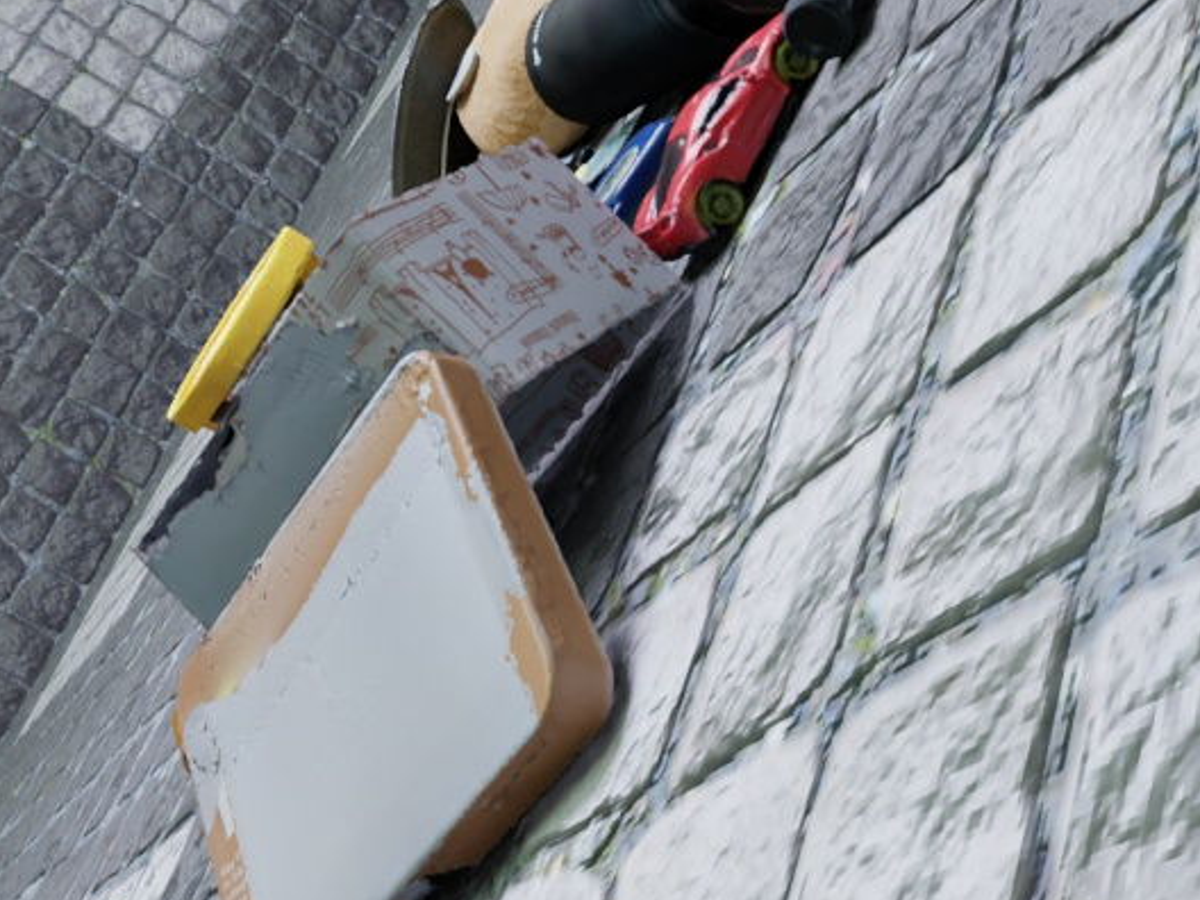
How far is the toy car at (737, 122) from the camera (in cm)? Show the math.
Edges: (785, 15), (663, 257)
Physical size ≈ 9.7 cm
Apparent size = √((785 - 663)² + (257 - 15)²) = 271 px
Focal length ≈ 2090 px
Depth = focal length × physical size / apparent size = 2090 × 9.7 / 271 = 74.8 cm
